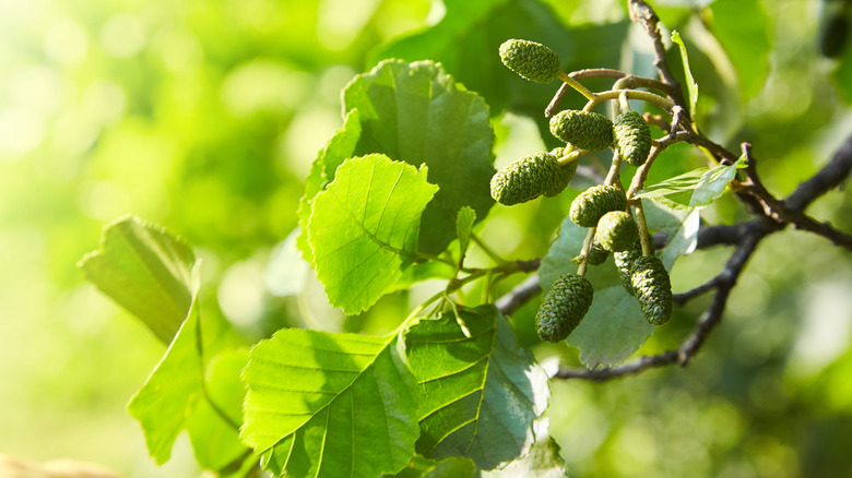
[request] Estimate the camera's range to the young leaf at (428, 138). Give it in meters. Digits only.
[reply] 0.246
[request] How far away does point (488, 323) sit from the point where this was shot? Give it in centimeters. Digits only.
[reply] 23.9
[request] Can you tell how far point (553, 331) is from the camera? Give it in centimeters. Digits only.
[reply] 19.6
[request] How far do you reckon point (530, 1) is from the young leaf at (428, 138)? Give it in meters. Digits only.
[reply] 0.112
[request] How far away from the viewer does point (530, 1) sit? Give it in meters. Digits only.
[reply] 0.335
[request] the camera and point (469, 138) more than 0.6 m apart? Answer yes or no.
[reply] no
